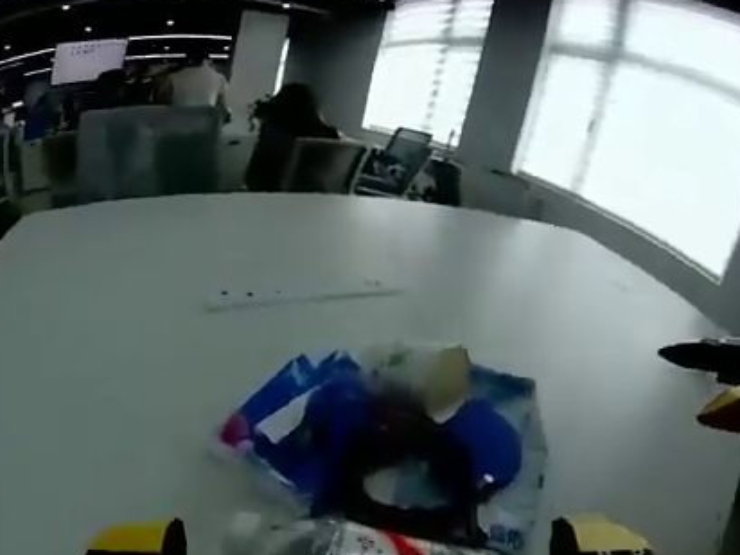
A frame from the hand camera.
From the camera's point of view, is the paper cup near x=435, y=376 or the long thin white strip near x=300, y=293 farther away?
the long thin white strip
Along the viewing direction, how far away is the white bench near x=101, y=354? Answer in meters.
about 0.350 m
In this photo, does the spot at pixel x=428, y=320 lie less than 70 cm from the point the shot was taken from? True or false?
true
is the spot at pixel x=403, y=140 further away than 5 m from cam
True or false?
false
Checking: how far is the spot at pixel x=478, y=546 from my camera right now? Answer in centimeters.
about 21.3 cm
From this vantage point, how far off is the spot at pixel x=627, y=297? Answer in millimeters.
about 737 mm
